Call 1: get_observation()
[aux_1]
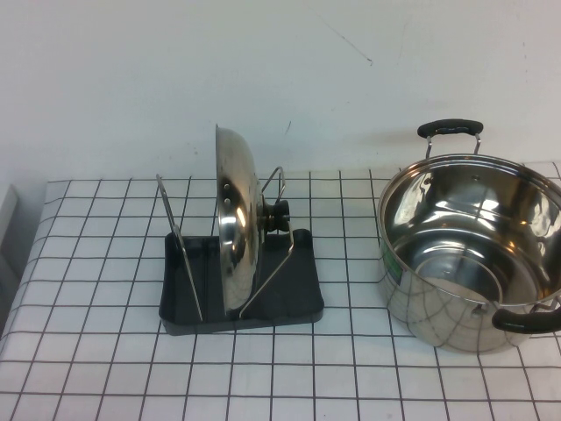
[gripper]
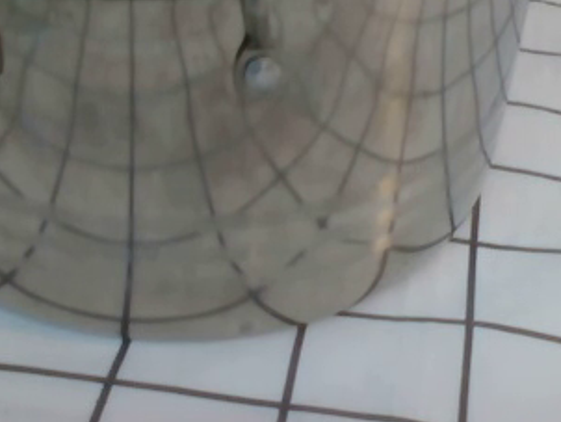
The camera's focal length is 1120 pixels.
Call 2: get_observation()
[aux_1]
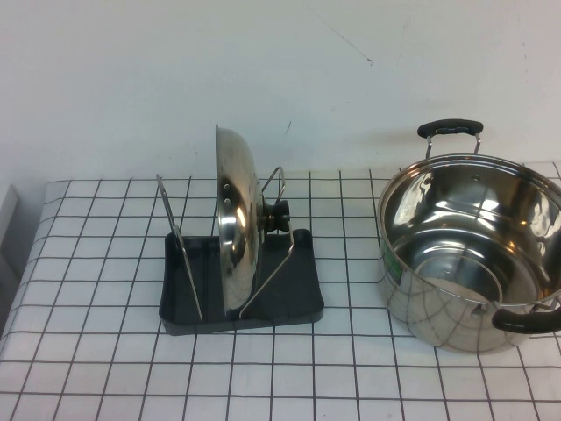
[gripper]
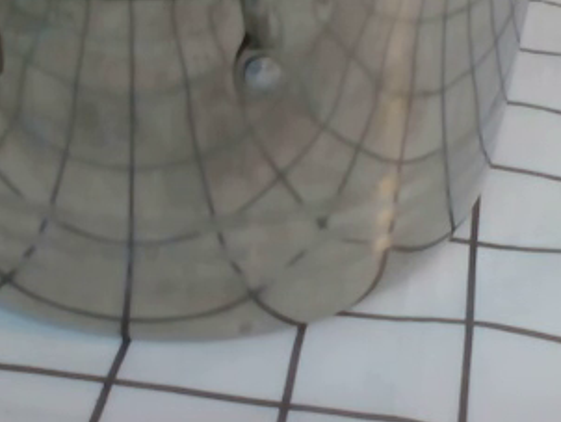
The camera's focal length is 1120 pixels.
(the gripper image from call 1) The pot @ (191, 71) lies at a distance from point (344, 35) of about 1.4 inches.
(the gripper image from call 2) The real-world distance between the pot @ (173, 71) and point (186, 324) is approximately 3.4 inches.
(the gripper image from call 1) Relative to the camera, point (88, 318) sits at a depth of 12.3 inches.
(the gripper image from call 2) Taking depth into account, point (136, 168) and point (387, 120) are 2.5 inches apart.
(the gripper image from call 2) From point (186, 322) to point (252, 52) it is 3.7 inches.
